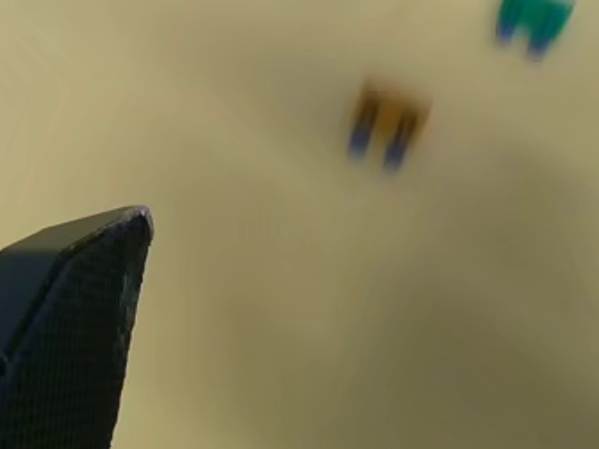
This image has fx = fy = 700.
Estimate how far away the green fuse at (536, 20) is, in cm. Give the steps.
Physical span ≈ 1.7 cm
Endpoints: (502, 4), (560, 31)
Span in the image = √((560 - 502)² + (31 - 4)²) = 64 px
Depth = focal length · physical span / span in the image = 700 · 1.7 / 64 = 18.6 cm
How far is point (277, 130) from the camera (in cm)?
17.8
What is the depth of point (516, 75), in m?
0.186
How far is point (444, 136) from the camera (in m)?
0.178
